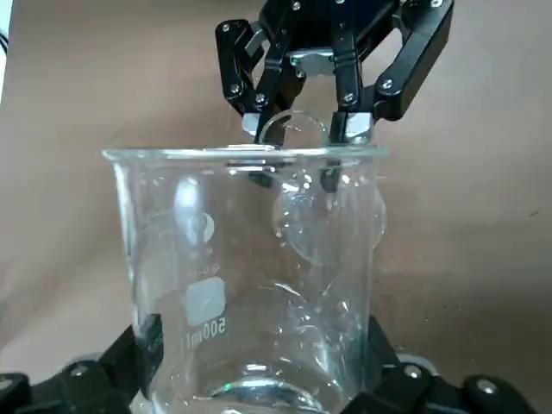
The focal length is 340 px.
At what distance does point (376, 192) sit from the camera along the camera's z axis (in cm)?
36.8

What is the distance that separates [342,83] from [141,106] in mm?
364

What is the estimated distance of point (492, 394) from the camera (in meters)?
0.085

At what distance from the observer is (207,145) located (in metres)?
0.415

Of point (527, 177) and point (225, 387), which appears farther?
point (527, 177)

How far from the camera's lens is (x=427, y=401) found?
86 mm

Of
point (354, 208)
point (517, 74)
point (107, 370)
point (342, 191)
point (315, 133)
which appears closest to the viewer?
point (107, 370)

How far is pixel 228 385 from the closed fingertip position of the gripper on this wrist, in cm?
3.8

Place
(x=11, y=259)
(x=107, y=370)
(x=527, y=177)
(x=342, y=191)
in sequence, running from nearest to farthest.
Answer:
(x=107, y=370) → (x=342, y=191) → (x=527, y=177) → (x=11, y=259)

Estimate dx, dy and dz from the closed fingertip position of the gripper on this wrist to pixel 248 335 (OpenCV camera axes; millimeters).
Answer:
(-7, 17, 27)

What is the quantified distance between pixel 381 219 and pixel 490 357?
164 millimetres

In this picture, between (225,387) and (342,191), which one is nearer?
(225,387)

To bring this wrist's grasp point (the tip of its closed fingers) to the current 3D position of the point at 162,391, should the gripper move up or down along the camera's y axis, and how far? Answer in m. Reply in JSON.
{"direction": "down", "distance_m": 0.028}

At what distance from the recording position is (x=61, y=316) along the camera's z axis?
38.5 centimetres

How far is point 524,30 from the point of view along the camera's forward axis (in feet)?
1.293

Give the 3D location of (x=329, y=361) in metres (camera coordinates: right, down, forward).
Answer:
(0.032, 0.091, 0.202)

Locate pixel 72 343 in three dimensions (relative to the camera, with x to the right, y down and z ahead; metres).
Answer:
(-0.232, 0.150, 0.375)

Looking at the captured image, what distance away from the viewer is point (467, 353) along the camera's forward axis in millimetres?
317

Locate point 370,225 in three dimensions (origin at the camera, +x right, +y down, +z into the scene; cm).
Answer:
(8.7, 1.3, 31.4)

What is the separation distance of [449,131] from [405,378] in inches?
13.88

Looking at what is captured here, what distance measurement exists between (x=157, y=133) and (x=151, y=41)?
0.148 metres

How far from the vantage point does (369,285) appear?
325 mm

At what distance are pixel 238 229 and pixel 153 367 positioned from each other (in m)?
0.095

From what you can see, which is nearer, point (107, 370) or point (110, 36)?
point (107, 370)

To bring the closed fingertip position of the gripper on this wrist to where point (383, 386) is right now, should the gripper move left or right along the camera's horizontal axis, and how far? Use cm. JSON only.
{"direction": "right", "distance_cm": 3.7}

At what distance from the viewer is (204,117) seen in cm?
42.7

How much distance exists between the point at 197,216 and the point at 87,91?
1.290ft
